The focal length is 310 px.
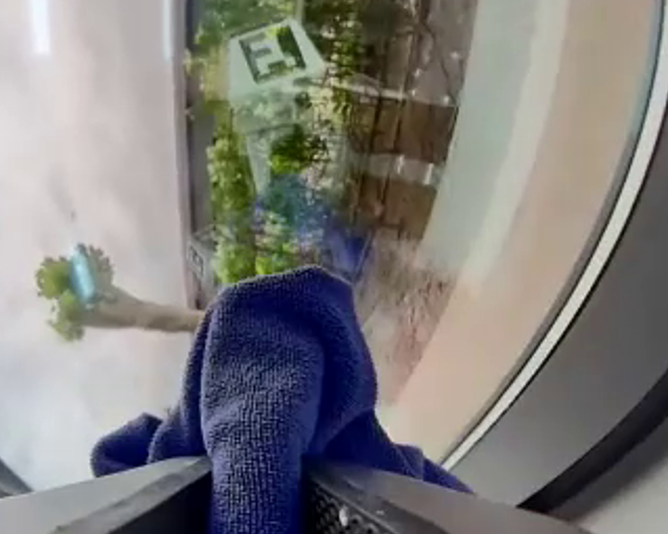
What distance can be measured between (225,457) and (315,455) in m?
0.031

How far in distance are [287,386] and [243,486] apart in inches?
1.26

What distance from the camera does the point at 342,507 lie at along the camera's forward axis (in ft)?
0.227

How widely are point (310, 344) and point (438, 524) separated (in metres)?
0.062

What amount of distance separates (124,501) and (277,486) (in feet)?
0.136

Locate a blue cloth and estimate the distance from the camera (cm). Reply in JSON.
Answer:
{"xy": [271, 401], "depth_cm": 8.6}

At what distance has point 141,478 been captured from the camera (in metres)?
0.064

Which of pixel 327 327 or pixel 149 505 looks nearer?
pixel 149 505

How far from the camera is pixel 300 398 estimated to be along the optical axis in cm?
9.0

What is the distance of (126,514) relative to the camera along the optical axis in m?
0.047

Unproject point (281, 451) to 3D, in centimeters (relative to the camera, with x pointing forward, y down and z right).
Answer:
(8.0, 5.2, -1.3)

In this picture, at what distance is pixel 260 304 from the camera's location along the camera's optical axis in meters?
0.100

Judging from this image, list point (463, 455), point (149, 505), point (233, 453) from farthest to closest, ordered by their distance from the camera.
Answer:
point (463, 455)
point (233, 453)
point (149, 505)

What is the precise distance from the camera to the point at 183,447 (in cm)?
8.6

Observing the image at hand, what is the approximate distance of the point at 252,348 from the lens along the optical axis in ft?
0.309

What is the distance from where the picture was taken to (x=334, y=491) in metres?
0.074

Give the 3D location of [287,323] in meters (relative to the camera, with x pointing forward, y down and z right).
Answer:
(0.101, 0.018, -0.015)

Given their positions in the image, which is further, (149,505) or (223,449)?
(223,449)

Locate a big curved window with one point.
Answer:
(93, 42)
